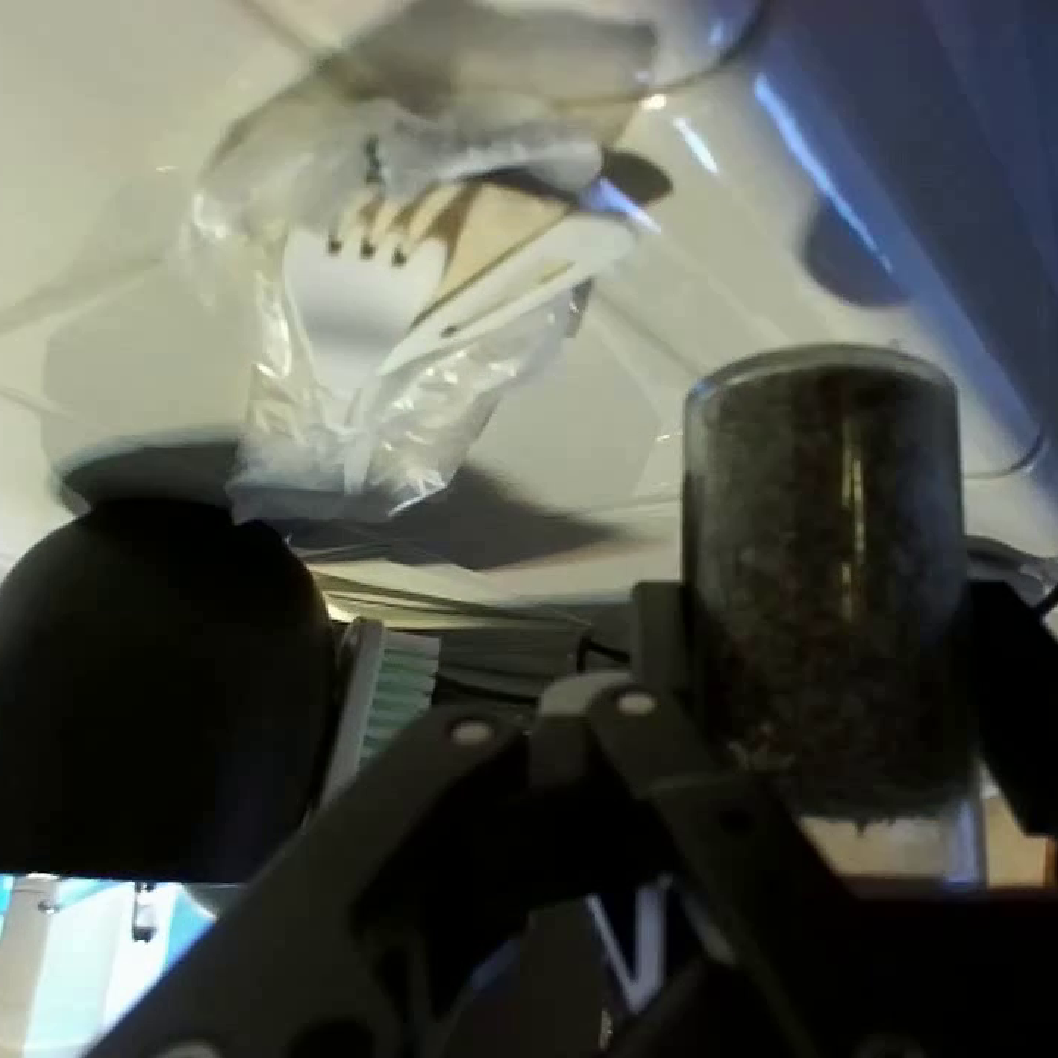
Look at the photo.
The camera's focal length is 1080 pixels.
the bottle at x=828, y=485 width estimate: 3.9cm
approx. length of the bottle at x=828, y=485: 6.3cm
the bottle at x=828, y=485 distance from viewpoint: 14.5cm
